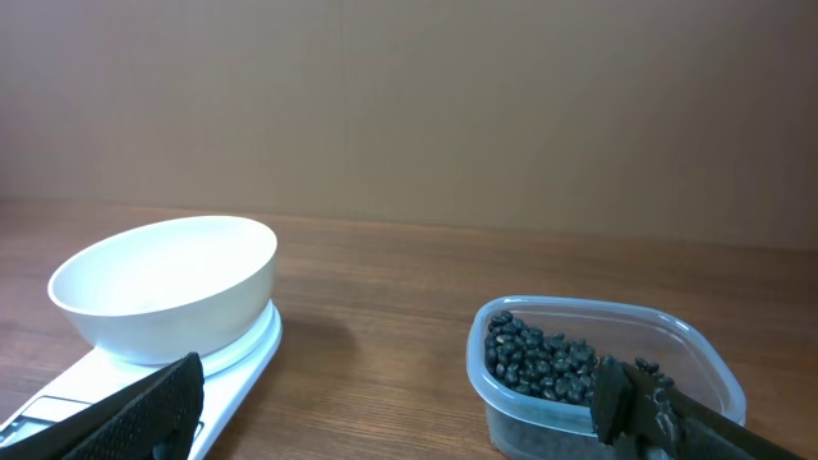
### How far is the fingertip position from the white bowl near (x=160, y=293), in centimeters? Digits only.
37.2

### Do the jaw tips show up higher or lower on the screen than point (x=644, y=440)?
Higher

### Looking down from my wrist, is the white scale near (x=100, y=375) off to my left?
Yes

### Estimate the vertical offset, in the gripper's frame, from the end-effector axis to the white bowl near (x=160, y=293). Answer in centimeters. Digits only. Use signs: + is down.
14.4

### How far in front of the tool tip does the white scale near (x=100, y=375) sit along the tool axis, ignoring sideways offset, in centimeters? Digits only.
17.7

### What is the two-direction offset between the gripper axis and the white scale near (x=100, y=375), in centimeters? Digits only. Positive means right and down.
[-24.5, 17.2]

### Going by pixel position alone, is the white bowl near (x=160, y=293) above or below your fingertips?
Above

